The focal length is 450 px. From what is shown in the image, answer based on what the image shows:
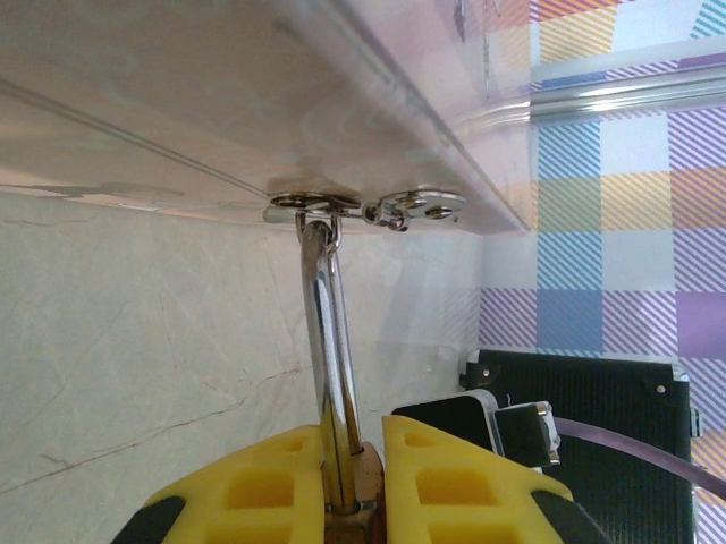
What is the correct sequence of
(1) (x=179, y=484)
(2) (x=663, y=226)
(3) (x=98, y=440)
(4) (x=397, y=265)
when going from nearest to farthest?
1. (1) (x=179, y=484)
2. (3) (x=98, y=440)
3. (4) (x=397, y=265)
4. (2) (x=663, y=226)

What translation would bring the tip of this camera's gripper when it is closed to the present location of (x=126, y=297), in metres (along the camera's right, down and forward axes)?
(-0.058, -0.029, 0.018)

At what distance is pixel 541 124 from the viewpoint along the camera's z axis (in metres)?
0.718

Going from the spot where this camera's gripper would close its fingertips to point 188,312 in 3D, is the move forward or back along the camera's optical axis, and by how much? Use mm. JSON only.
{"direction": "forward", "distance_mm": 37}

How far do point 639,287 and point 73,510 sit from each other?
694 mm

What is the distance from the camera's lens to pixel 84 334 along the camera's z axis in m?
0.101

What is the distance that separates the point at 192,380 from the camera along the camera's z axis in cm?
13.1

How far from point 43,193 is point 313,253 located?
58mm

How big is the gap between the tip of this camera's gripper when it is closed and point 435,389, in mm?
320

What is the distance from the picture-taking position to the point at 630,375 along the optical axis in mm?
423

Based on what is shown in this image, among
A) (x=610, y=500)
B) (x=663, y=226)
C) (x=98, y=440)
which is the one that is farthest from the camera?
(x=663, y=226)

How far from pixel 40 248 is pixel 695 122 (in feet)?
2.625

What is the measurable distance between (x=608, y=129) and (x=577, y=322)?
0.989 feet

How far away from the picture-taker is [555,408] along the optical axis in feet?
1.455

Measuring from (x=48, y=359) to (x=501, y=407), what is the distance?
44.9 centimetres

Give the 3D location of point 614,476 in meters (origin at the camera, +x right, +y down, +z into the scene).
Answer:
(0.243, 0.191, 0.415)

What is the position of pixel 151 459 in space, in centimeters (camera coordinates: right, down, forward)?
(-5.5, 5.0, 11.8)

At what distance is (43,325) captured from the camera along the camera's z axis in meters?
0.092

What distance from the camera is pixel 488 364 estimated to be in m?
0.480

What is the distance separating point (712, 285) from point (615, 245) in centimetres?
12.6

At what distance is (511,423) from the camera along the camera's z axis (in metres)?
0.177

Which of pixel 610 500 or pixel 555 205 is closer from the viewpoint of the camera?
pixel 610 500

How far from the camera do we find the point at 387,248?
11.16 inches

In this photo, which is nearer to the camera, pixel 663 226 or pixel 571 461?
pixel 571 461

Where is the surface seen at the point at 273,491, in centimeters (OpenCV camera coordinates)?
(-1.3, 3.5, 7.1)

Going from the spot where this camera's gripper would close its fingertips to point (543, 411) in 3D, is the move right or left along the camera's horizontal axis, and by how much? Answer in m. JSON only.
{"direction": "right", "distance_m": 0.077}
